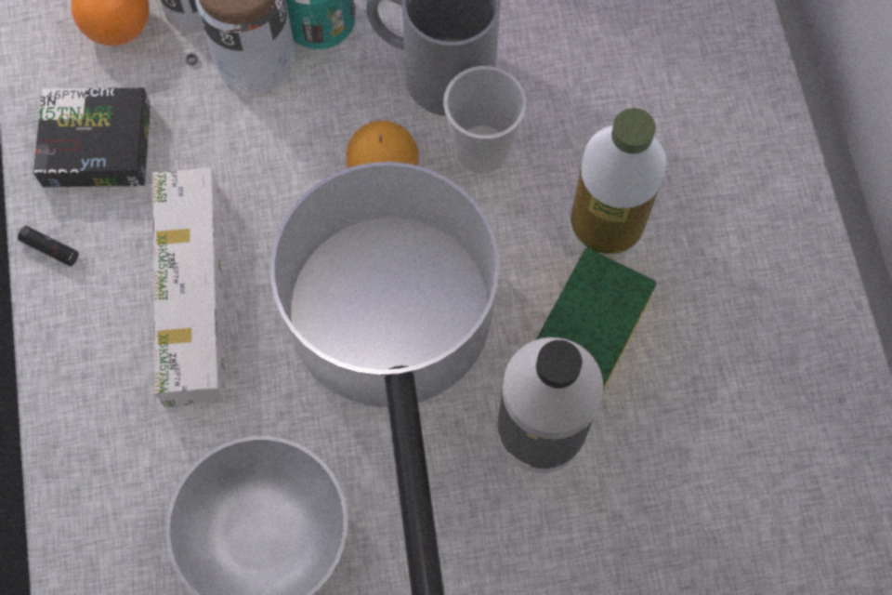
depth of the bowl at 256,521
[cm]
Answer: 99.7
Report the depth value at the box at 92,138. [cm]
Answer: 108.6
Which is further into the scene, the bottle at 618,185 or the point at 304,165?
Answer: point at 304,165
Which of these two is further from the camera: the battery at 48,245, the point at 546,345?
Answer: battery at 48,245
